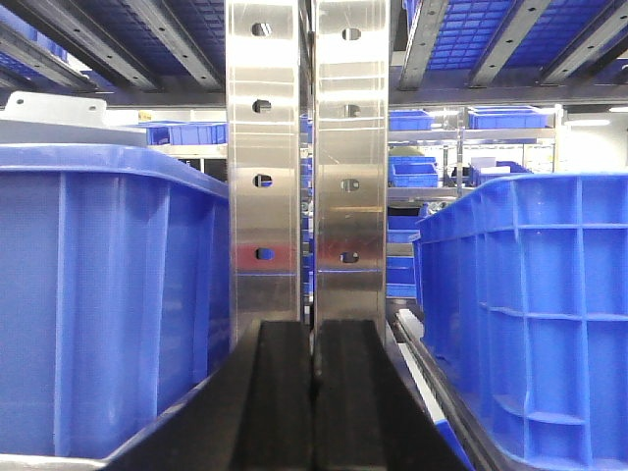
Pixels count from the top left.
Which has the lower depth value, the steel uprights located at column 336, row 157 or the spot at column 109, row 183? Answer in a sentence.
The spot at column 109, row 183 is nearer the lens.
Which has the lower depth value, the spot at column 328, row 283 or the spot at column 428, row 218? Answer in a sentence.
The spot at column 328, row 283 is nearer the lens.
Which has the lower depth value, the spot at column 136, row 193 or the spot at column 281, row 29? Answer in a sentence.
The spot at column 136, row 193 is nearer the lens.
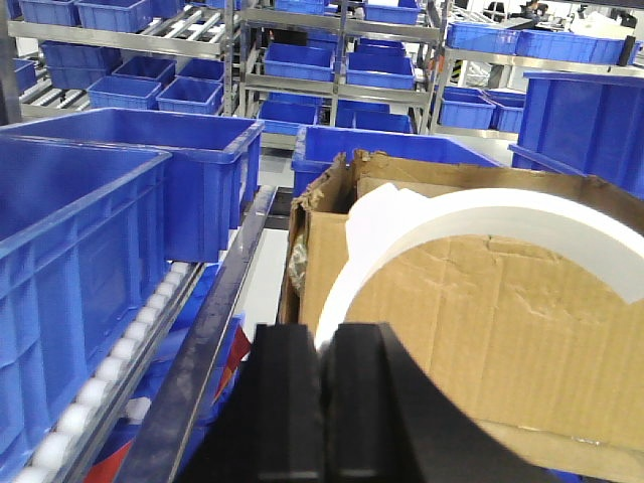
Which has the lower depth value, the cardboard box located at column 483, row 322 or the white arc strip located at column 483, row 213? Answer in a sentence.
The white arc strip is nearer the lens.
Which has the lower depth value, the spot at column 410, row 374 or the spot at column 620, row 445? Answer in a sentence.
The spot at column 410, row 374 is nearer the lens.
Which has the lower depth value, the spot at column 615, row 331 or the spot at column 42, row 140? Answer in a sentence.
The spot at column 615, row 331 is nearer the lens.
